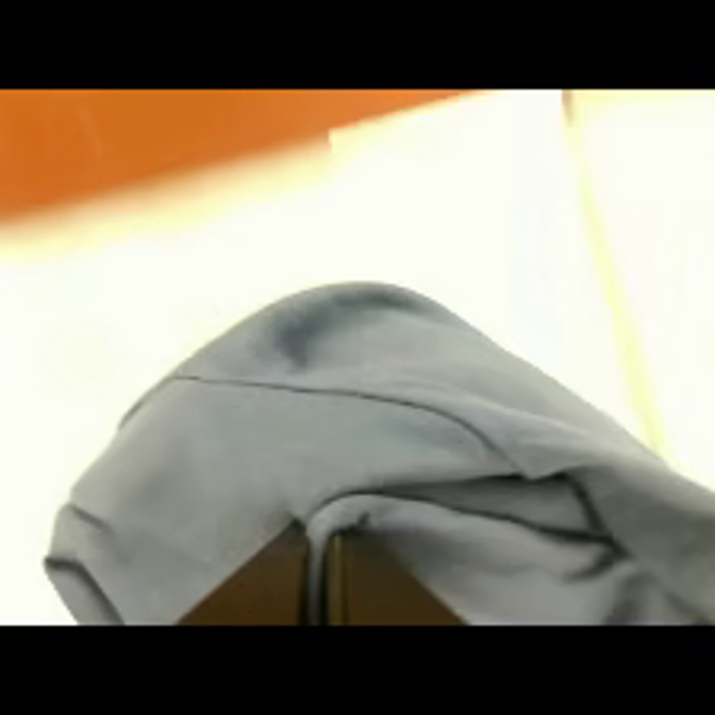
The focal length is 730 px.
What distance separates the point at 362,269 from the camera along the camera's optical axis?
48.4 cm

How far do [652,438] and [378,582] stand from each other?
14.08 inches

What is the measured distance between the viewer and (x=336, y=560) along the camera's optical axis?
169mm

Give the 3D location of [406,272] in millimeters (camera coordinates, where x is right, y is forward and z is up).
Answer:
(64, 483, 82)

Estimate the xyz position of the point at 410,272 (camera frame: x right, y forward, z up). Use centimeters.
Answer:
(6.6, 48.3, 8.2)

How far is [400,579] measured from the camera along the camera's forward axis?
0.151 meters

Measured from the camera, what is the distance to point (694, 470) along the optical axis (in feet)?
1.453

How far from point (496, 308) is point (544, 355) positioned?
44 millimetres

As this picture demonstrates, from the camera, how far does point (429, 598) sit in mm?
142

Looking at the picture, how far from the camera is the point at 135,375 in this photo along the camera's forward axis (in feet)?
1.547

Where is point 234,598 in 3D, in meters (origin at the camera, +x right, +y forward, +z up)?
(-0.015, 0.140, -0.039)

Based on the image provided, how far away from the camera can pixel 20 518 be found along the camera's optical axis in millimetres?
458

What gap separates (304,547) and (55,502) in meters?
0.320

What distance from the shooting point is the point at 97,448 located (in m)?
0.459

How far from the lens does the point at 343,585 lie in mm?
158
